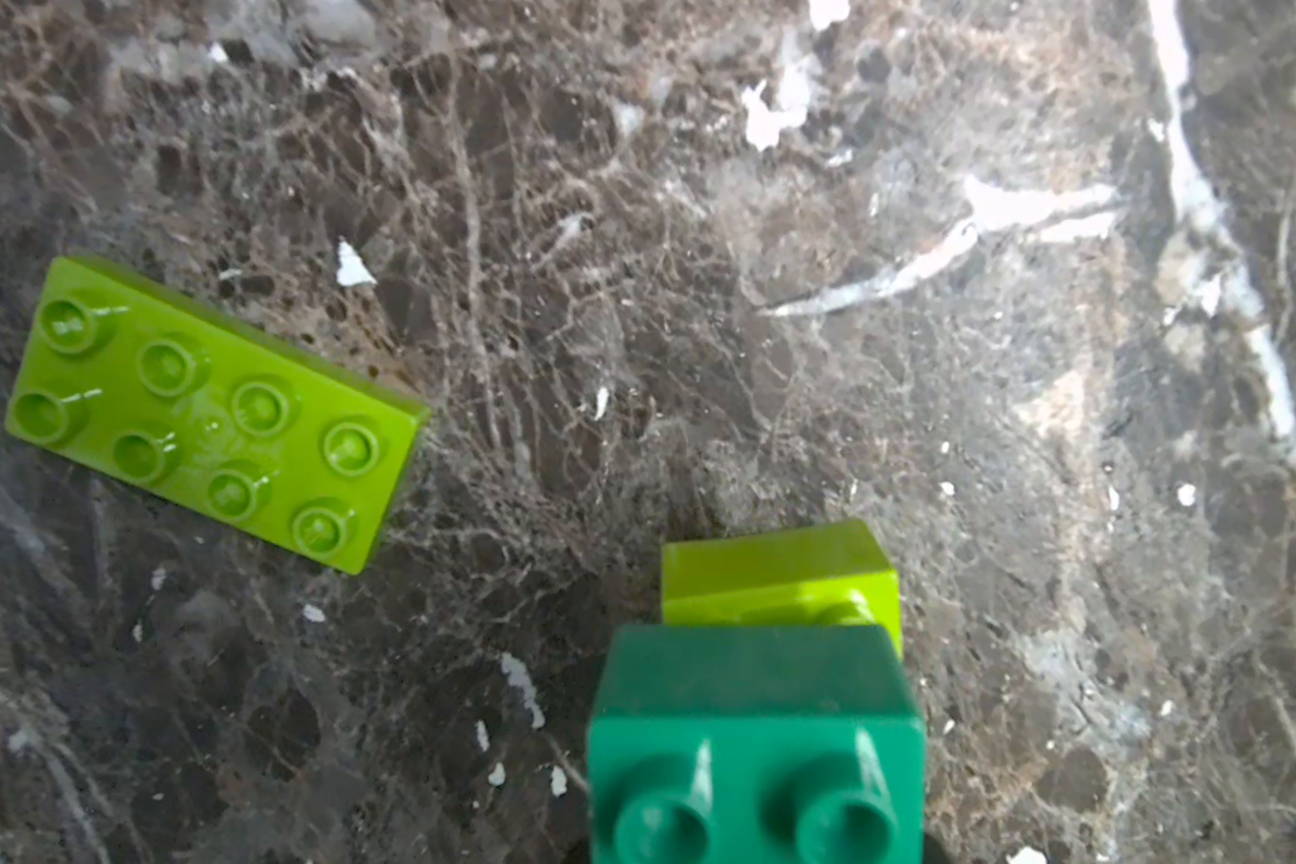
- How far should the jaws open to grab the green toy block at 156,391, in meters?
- 0.033m
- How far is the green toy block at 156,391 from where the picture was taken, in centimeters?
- 13.3cm
